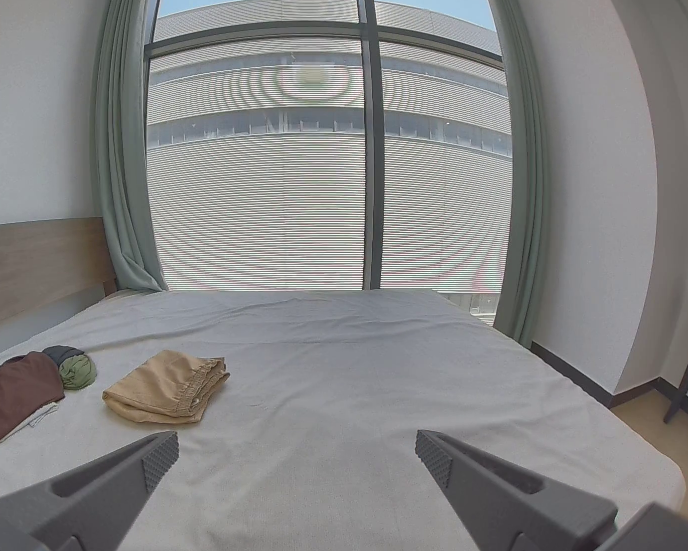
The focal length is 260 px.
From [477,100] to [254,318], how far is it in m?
1.868

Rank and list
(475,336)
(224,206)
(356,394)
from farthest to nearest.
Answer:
(224,206)
(475,336)
(356,394)

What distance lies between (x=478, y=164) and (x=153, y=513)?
199.8 centimetres

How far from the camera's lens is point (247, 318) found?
951mm

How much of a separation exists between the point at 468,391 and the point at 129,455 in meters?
0.671

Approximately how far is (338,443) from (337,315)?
660 millimetres

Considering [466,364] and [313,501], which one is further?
[466,364]

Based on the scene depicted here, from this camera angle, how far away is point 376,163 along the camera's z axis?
4.668 ft

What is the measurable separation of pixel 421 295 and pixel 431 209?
52.2 cm

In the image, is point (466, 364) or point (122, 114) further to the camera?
point (122, 114)

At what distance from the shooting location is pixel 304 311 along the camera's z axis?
1076 mm

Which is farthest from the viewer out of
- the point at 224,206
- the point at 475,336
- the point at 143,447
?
the point at 224,206

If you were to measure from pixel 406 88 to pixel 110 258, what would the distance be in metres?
2.070

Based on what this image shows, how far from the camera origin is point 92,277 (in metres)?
1.013

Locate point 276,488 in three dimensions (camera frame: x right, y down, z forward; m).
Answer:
(-0.087, 0.309, 0.292)

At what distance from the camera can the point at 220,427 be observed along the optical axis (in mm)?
398

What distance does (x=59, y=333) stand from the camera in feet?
1.988

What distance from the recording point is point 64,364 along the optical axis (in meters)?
0.412

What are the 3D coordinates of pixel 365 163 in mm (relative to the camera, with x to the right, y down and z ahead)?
(143, -675, 1535)

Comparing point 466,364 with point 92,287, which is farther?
point 92,287

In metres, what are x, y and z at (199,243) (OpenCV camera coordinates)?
(-0.840, -0.205, 1.368)

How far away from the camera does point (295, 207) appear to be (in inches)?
58.36

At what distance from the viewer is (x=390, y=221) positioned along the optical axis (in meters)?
1.521
